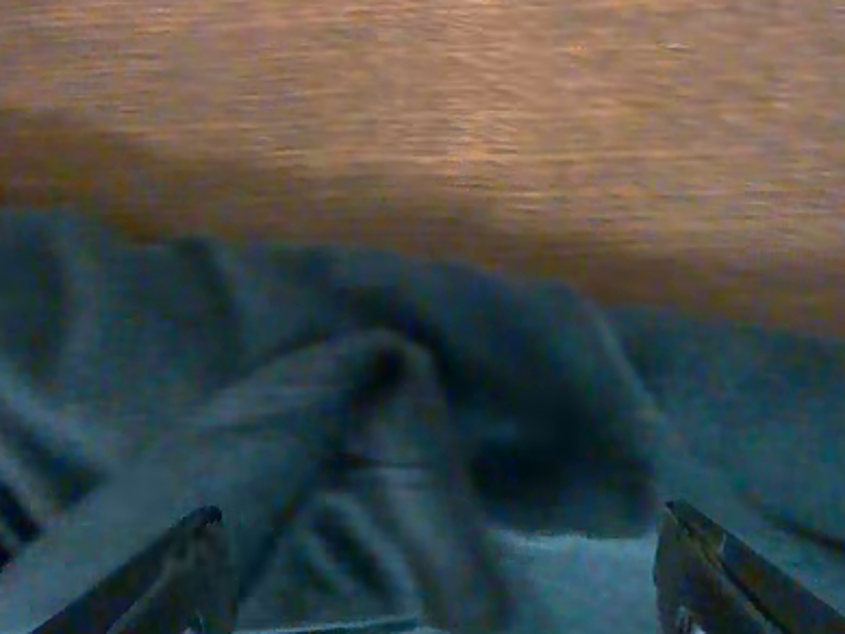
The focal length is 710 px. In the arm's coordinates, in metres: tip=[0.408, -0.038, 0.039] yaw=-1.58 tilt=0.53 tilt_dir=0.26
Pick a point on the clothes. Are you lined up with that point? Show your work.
Clothes: pixel (383, 444)
Spot straight below the gripper: (459, 513)
Error right in the picture: about -0.012 m
Error up in the picture: about 0.010 m
Picture right, in the arm's axes = (cos(yaw), sin(yaw)) = (cos(-1.58), sin(-1.58)) = (-0.009, -1.000)
Picture up, in the arm's axes = (-sin(yaw), cos(yaw)) = (1.000, -0.009)
Move = error right * picture right + error up * picture up = -0.012 * (-0.009, -1.000) + 0.010 * (1.000, -0.009) = (0.010, 0.012) m
Target = tip + move = (0.408, -0.038) + (0.010, 0.012) = (0.418, -0.026) m
Length of the move = sqrt(0.010^2 + 0.012^2) = 0.016 m
Lined up (within 0.02 m)? 0.016 < 0.02, so yes
